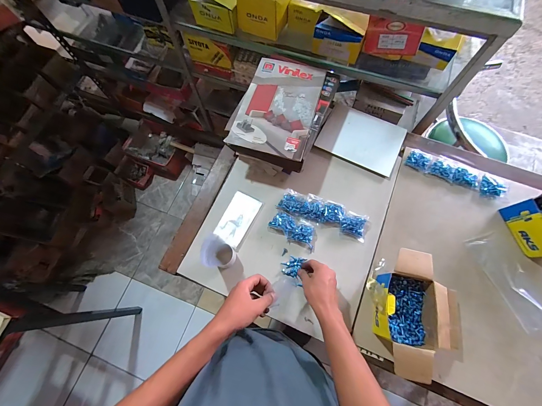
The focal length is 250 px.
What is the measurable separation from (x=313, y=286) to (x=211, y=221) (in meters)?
0.342

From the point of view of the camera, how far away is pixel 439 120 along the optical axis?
115.5cm

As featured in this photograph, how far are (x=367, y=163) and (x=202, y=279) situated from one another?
1.974 feet

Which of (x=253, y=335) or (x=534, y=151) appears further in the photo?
(x=534, y=151)

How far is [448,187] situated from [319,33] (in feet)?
2.003

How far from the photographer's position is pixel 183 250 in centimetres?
69.1

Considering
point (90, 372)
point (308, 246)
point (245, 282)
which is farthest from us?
point (90, 372)

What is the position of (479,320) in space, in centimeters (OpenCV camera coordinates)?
(51.5, 29.0, 61.6)

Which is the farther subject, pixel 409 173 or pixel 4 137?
pixel 4 137

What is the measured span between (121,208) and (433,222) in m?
1.546

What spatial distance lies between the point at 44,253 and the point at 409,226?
174.0 centimetres

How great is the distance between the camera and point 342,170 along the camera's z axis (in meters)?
0.774

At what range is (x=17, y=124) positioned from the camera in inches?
42.17

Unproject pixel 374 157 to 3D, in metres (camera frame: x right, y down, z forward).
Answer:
(0.327, -0.145, 0.786)

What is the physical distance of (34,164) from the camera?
129.1 centimetres

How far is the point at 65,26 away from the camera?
56.06 inches

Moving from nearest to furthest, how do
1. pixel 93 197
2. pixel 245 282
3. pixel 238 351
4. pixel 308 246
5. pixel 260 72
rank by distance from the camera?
pixel 238 351
pixel 245 282
pixel 308 246
pixel 260 72
pixel 93 197

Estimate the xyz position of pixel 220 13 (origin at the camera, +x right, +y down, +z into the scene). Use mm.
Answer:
(-168, -633, 832)

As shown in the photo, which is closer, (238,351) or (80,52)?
(238,351)

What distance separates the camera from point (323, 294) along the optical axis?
52.0cm

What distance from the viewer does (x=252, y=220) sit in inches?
28.25

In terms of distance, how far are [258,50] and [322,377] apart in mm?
1024

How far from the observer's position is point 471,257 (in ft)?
2.186
